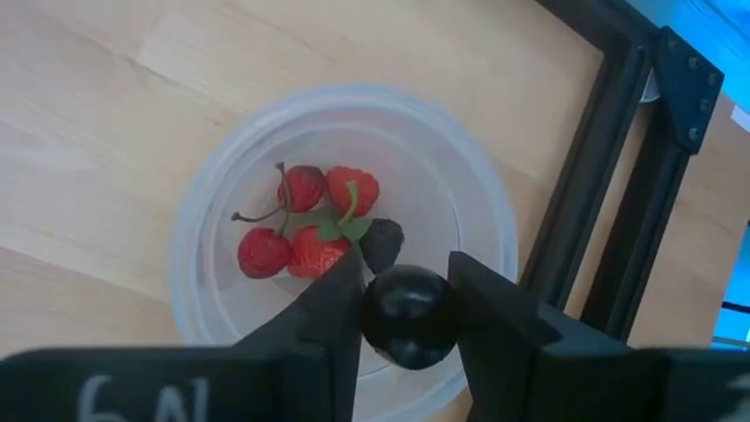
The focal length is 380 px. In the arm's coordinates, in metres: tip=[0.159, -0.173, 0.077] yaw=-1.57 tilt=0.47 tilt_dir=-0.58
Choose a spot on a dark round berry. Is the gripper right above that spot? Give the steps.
Dark round berry: at (413, 310)
Where the gripper would land: (410, 274)
Error right in the picture ≈ -0.008 m
Error up in the picture ≈ -0.006 m
Picture right, in the arm's axes = (cos(yaw), sin(yaw)) = (cos(-1.57), sin(-1.57)) = (0.001, -1.000)
Picture up, in the arm's axes = (-sin(yaw), cos(yaw)) = (1.000, 0.001)
Move = error right × picture right + error up × picture up = -0.008 × (0.001, -1.000) + (-0.006) × (1.000, 0.001) = (-0.006, 0.008) m
New position = tip + move = (0.159, -0.173) + (-0.006, 0.008) = (0.153, -0.165) m
Distance to move = √((-0.006)² + 0.008²) = 0.010 m
Lined up (within 0.02 m)? 0.010 < 0.02, so yes
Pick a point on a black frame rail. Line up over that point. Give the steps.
Black frame rail: at (645, 48)
Where the gripper would land: (410, 274)
Error right in the picture ≈ 0.177 m
Error up in the picture ≈ 0.120 m
Picture right, in the arm's axes = (cos(yaw), sin(yaw)) = (cos(-1.57), sin(-1.57)) = (0.001, -1.000)
Picture up, in the arm's axes = (-sin(yaw), cos(yaw)) = (1.000, 0.001)
Move = error right × picture right + error up × picture up = 0.177 × (0.001, -1.000) + 0.120 × (1.000, 0.001) = (0.120, -0.177) m
New position = tip + move = (0.159, -0.173) + (0.120, -0.177) = (0.279, -0.350) m
Distance to move = √(0.120² + (-0.177)²) = 0.214 m
Already lined up (within 0.02 m)? 0.214 ≥ 0.02, so no
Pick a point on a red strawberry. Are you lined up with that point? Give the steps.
Red strawberry: at (342, 174)
Where the gripper would land: (410, 274)
Error right in the picture ≈ -0.008 m
Error up in the picture ≈ 0.036 m
Picture right, in the arm's axes = (cos(yaw), sin(yaw)) = (cos(-1.57), sin(-1.57)) = (0.001, -1.000)
Picture up, in the arm's axes = (-sin(yaw), cos(yaw)) = (1.000, 0.001)
Move = error right × picture right + error up × picture up = -0.008 × (0.001, -1.000) + 0.036 × (1.000, 0.001) = (0.036, 0.008) m
New position = tip + move = (0.159, -0.173) + (0.036, 0.008) = (0.195, -0.165) m
Distance to move = √(0.036² + 0.008²) = 0.037 m
Lined up (within 0.02 m)? 0.037 ≥ 0.02, so no
